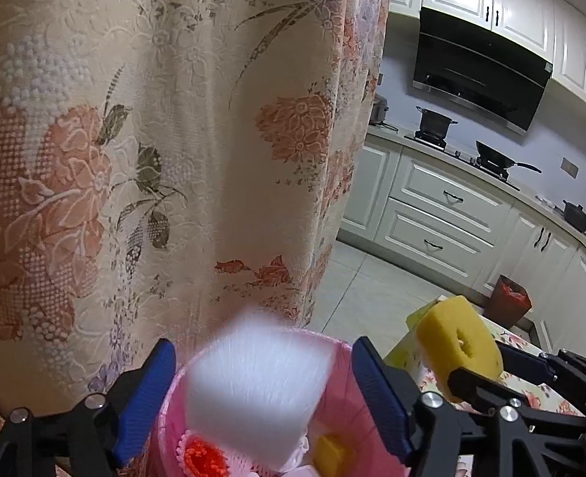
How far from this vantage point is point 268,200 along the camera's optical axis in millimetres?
262

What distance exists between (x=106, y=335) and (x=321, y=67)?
0.247m

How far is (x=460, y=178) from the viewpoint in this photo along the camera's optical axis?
143.2cm

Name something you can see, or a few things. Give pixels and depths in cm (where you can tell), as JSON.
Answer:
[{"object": "dark floor bin", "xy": [509, 300], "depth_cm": 129.6}, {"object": "white foam block", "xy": [258, 392]}, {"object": "floral curtain", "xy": [114, 146], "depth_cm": 11.6}]

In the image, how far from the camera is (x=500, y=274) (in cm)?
147.1

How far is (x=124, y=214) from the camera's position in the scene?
5.61 inches

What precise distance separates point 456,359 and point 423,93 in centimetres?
216.1

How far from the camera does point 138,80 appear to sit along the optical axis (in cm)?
11.9

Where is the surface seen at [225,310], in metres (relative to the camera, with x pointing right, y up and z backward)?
(-0.074, -0.079, -0.307)

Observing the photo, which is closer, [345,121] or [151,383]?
[151,383]

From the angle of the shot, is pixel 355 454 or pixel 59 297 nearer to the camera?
pixel 59 297

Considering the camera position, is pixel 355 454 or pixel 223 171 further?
pixel 355 454

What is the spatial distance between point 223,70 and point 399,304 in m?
1.536

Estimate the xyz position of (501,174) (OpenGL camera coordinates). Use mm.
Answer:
(1321, 434, -1454)

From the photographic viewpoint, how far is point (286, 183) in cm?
26.1

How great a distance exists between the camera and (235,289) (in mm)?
303

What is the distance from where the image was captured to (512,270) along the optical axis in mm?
1425

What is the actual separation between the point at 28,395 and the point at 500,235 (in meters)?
1.910
